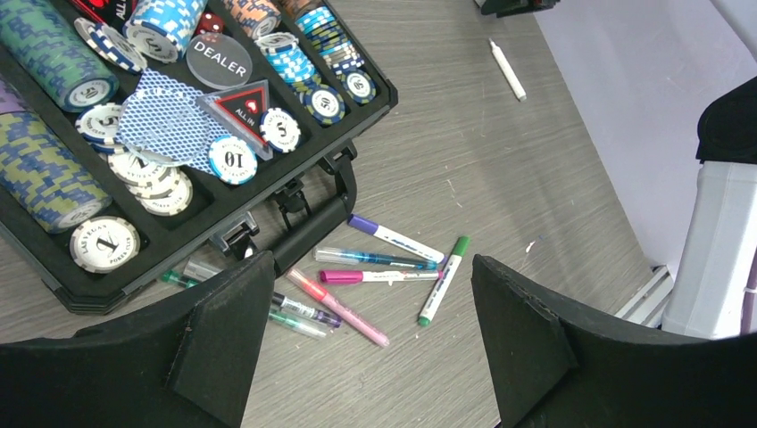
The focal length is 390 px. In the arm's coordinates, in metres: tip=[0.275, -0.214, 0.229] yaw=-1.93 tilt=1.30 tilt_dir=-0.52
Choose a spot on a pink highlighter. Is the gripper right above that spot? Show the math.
Pink highlighter: at (311, 287)
Going straight down, the gripper lands at: (248, 320)
Offset right in the picture ≈ 0.049 m
Offset up in the picture ≈ 0.030 m
Picture right, in the arm's axes = (cos(yaw), sin(yaw)) = (cos(-1.93), sin(-1.93)) = (-0.352, -0.936)
Picture up, in the arm's axes = (-sin(yaw), cos(yaw)) = (0.936, -0.352)
Move = offset right × picture right + offset up × picture up = 0.049 × (-0.352, -0.936) + 0.030 × (0.936, -0.352) = (0.011, -0.056) m
Goal = tip + move = (0.275, -0.214) + (0.011, -0.056) = (0.286, -0.270) m
Length of the move = √(0.011² + (-0.056)²) = 0.057 m
Lined up (within 0.02 m)? 0.057 ≥ 0.02, so no
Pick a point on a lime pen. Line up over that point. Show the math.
Lime pen: at (461, 247)
Going straight down, the gripper lands at: (248, 320)
Offset right in the picture ≈ 0.230 m
Offset up in the picture ≈ 0.096 m
Picture right, in the arm's axes = (cos(yaw), sin(yaw)) = (cos(-1.93), sin(-1.93)) = (-0.352, -0.936)
Picture up, in the arm's axes = (-sin(yaw), cos(yaw)) = (0.936, -0.352)
Move = offset right × picture right + offset up × picture up = 0.230 × (-0.352, -0.936) + 0.096 × (0.936, -0.352) = (0.009, -0.249) m
Goal = tip + move = (0.275, -0.214) + (0.009, -0.249) = (0.284, -0.463) m
Length of the move = √(0.009² + (-0.249)²) = 0.249 m
Already lined up (within 0.02 m)? 0.249 ≥ 0.02, so no
